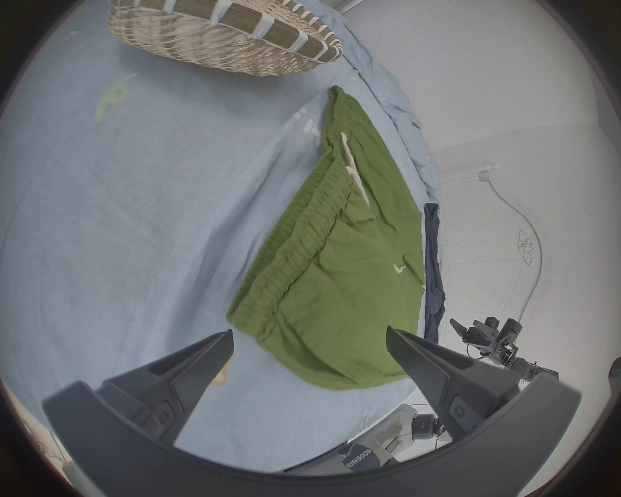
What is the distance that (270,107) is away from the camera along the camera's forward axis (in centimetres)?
14.1

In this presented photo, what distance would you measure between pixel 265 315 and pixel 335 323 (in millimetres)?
62

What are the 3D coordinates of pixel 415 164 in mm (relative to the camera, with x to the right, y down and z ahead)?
(482, -391, 650)

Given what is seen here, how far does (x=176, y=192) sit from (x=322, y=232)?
4.30 inches

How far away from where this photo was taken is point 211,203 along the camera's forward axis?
104mm

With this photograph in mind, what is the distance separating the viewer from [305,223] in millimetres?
127

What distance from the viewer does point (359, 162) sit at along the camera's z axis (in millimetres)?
194

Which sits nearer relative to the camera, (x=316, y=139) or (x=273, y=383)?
(x=273, y=383)

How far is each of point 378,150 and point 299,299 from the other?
23.1cm

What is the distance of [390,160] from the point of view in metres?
0.227

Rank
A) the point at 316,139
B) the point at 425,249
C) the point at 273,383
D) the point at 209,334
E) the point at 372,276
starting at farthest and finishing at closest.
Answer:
the point at 425,249
the point at 316,139
the point at 372,276
the point at 273,383
the point at 209,334

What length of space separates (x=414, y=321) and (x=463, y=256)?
0.789 meters

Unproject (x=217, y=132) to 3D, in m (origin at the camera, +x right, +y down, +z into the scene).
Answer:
(-0.075, -0.093, 0.106)

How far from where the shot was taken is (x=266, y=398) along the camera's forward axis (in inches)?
4.38

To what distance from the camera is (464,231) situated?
2.776 ft

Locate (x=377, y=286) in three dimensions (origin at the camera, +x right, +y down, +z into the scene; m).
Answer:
(0.068, 0.038, 0.162)

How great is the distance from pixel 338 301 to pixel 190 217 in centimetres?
13.0

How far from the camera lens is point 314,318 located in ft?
0.428

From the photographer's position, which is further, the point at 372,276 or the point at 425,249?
the point at 425,249

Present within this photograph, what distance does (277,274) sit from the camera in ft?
0.385

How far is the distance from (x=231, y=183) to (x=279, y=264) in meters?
0.071

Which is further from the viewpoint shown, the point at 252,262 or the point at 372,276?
the point at 372,276

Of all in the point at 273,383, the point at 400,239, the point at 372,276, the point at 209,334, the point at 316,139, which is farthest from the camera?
the point at 400,239
